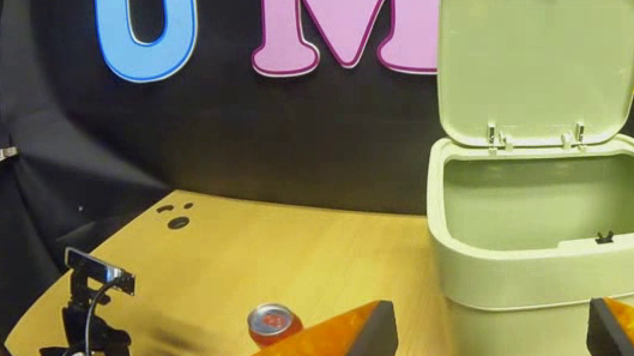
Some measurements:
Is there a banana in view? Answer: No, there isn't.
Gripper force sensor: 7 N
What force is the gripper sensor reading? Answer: The gripper force sensor reads 7 N.
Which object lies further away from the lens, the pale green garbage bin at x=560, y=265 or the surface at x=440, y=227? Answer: the surface at x=440, y=227
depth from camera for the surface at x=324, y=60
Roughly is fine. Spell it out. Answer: five hundred forty-four millimetres
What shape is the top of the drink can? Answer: The top of the drink can is round.
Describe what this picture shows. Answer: A robot's wrist or gripper camera looks over a light wooden table with a red drink can, a pale green bin with its lid open and a small black device holding a camera, in front of a black backdrop with blue and pink letters.
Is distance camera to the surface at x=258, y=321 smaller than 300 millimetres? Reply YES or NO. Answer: NO
